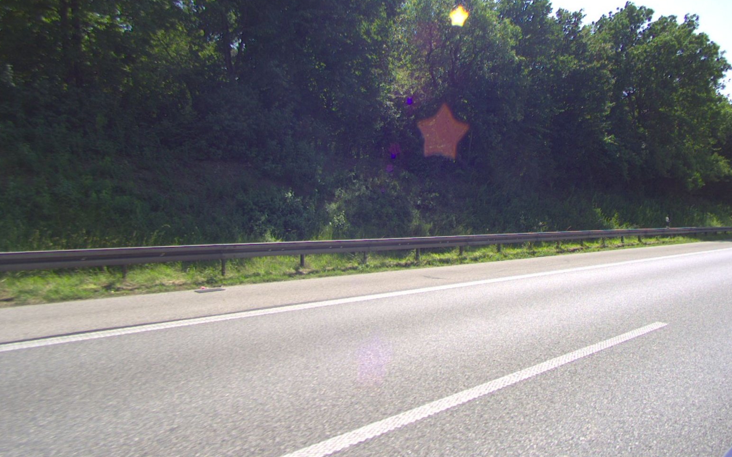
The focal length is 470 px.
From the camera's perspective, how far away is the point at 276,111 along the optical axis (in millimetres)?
19882

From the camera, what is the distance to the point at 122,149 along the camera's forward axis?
625 inches

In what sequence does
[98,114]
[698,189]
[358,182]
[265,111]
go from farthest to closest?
1. [698,189]
2. [358,182]
3. [265,111]
4. [98,114]

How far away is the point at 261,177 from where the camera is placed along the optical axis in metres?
18.1

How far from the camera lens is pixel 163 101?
19.4 meters

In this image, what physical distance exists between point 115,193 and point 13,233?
130 inches

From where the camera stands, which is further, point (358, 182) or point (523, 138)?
point (523, 138)

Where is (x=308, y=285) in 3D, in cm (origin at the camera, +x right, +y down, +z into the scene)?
(-117, 111, 963)

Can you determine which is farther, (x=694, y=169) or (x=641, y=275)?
(x=694, y=169)

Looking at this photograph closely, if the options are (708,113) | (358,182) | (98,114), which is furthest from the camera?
(708,113)

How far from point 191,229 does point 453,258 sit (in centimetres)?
773

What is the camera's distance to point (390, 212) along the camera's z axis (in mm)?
18957

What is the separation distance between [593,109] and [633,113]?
15343mm

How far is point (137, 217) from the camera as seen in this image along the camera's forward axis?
13298 mm

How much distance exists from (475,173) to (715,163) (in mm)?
37619

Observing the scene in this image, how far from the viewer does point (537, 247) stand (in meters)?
21.0

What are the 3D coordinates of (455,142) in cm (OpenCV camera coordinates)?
(513, -474, 2668)

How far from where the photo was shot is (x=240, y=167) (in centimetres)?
1813

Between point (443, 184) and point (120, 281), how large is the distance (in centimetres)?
1765

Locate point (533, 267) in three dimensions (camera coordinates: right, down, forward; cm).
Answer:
(463, 103, 1292)

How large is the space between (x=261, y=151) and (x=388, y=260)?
8568 millimetres

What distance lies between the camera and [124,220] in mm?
12969

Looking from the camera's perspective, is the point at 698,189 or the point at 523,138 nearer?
the point at 523,138
